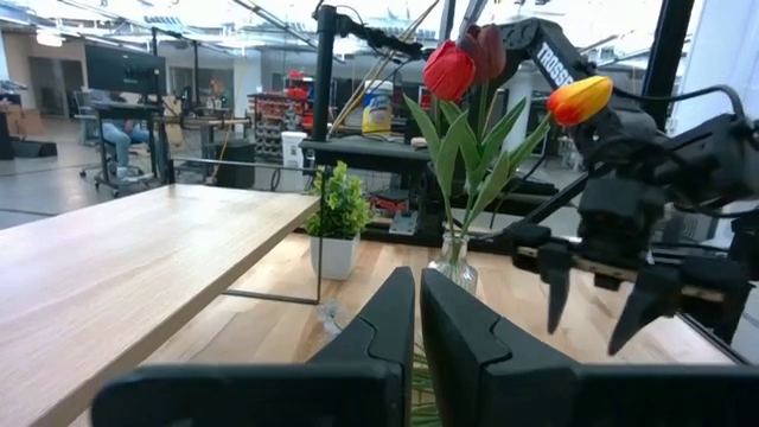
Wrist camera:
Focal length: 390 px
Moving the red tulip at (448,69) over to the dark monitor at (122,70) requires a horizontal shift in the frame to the left.
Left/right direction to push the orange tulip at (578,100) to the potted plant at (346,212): left.
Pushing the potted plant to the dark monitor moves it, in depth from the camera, farther
